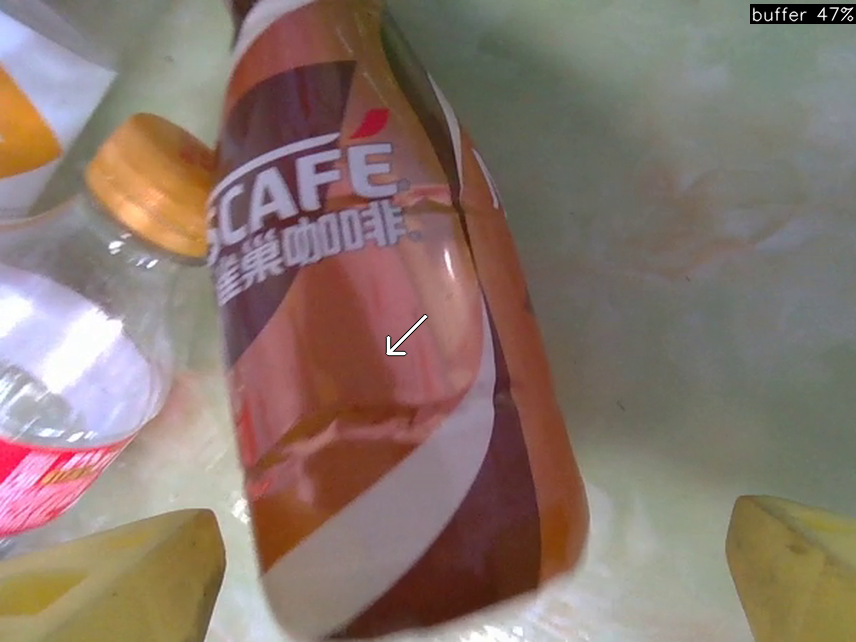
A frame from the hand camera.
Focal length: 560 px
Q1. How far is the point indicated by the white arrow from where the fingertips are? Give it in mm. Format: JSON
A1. {"answer_mm": 35}

